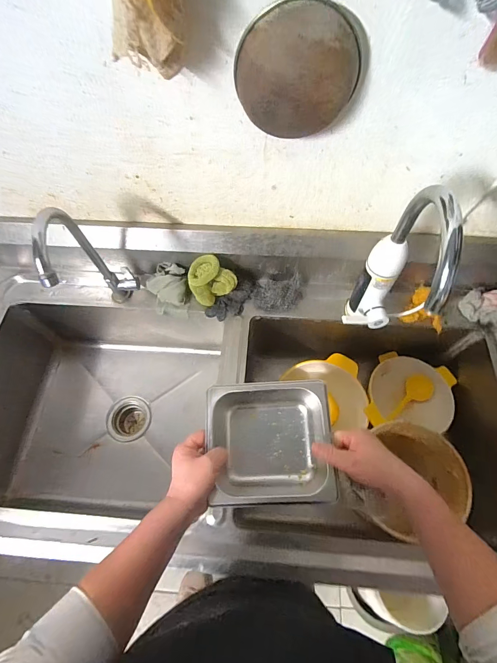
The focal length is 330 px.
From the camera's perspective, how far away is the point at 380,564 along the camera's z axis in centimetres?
54.4

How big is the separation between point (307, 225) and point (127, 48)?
39.1cm

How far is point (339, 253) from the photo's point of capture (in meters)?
0.684

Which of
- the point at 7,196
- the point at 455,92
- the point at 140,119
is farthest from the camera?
the point at 7,196

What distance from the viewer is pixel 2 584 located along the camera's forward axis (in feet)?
3.906

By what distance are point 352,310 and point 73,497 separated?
0.772 m

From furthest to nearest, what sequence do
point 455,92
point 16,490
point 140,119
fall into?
point 16,490 → point 140,119 → point 455,92

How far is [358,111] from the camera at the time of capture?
1.554 ft

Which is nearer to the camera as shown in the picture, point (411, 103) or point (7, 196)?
point (411, 103)

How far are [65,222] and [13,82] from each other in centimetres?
19.4

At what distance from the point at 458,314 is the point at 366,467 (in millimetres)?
495

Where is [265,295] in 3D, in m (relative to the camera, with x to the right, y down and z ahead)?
(0.038, -0.080, 0.728)

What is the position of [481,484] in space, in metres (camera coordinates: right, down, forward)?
(0.480, 0.315, 0.685)

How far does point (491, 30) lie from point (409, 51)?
0.271 feet

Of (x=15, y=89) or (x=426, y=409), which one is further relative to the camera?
(x=426, y=409)

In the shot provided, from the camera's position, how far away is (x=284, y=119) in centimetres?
43.0

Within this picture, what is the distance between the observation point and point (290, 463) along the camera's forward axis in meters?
0.503

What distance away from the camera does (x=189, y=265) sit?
72.7 cm

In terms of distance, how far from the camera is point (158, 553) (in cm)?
37.9

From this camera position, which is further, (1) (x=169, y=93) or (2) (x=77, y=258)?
(2) (x=77, y=258)

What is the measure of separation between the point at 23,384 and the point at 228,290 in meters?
0.564

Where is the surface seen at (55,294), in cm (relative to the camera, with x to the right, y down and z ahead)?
(-45.0, -8.7, 77.6)

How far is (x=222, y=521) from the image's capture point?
56.7 cm
